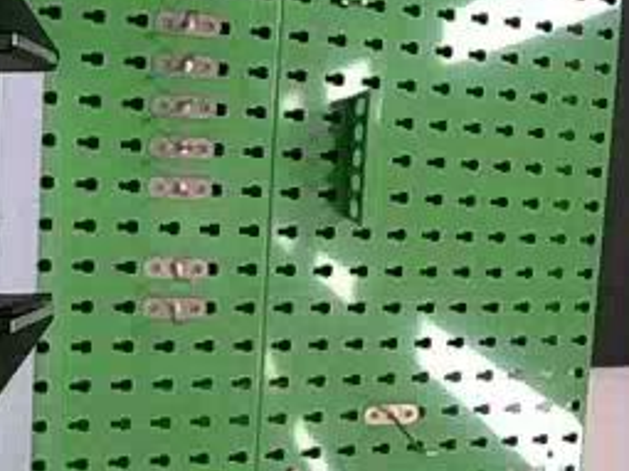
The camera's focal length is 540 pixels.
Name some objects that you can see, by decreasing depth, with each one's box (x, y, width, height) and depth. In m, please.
silver metal bracket: [365, 404, 57, 23]; 0.800 m
silver metal bracket: [143, 256, 72, 28]; 0.732 m
silver metal bracket: [143, 296, 67, 27]; 0.731 m
silver metal bracket: [150, 138, 67, 22]; 0.723 m
silver metal bracket: [148, 178, 67, 22]; 0.719 m
silver metal bracket: [158, 10, 66, 27]; 0.717 m
silver metal bracket: [155, 54, 67, 25]; 0.716 m
silver metal bracket: [150, 96, 70, 25]; 0.715 m

